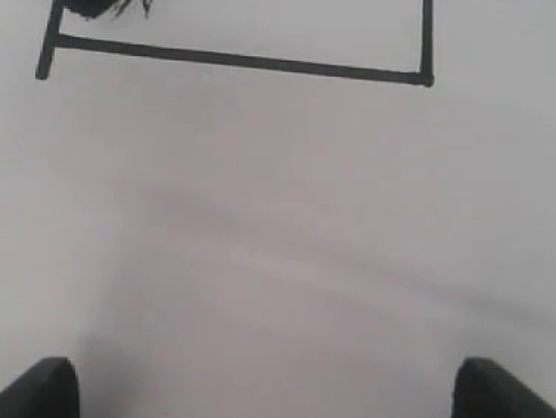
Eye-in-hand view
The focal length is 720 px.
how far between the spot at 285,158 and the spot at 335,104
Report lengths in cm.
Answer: approx 1.7 centimeters
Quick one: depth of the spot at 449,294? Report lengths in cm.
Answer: The depth is 14.4 centimeters.
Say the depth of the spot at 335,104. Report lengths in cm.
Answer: The camera is 15.7 centimeters from the spot at 335,104.
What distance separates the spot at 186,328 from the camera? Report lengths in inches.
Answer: Around 5.4 inches.
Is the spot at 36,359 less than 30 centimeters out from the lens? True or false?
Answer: True
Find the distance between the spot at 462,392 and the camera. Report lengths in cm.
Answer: That's 11.4 centimeters.
